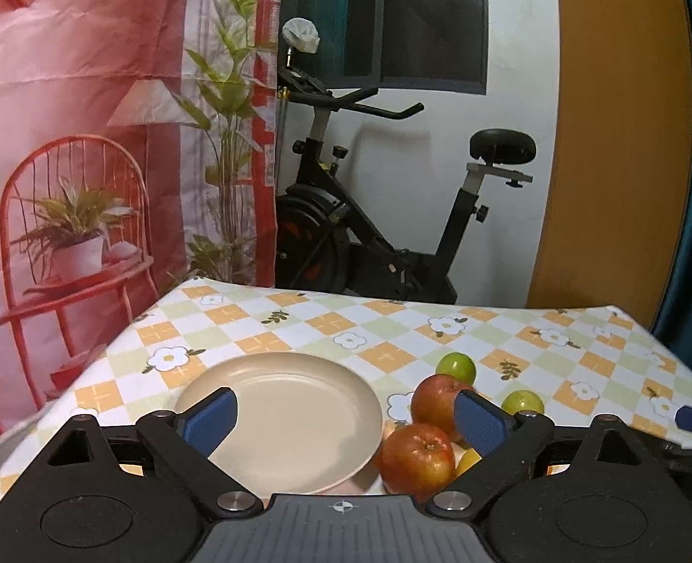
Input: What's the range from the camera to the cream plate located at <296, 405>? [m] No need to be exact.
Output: 0.35 m
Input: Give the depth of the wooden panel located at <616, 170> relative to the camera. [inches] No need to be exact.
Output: 22 in
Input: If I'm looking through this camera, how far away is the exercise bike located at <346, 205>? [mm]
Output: 1274 mm
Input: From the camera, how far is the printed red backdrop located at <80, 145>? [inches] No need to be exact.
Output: 25 in
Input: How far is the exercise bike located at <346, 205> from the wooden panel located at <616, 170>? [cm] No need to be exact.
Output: 89 cm
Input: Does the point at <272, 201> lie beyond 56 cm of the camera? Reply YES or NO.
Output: YES
